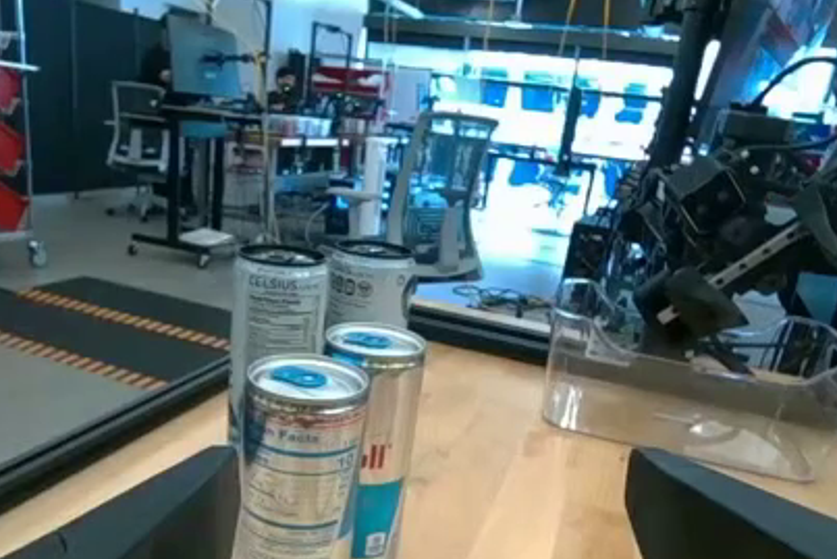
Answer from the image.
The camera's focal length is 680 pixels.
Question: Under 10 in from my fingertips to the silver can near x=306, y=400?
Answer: yes

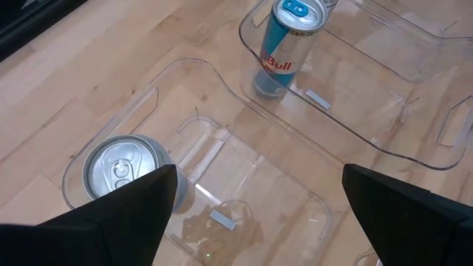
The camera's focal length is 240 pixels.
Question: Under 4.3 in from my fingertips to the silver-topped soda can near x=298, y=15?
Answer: no

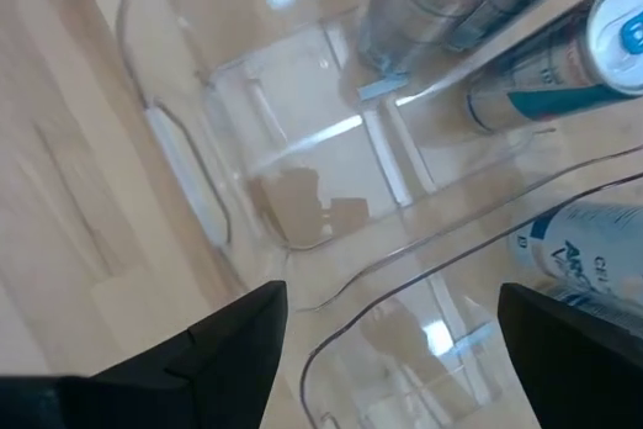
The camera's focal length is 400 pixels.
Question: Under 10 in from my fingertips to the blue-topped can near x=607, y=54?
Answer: yes

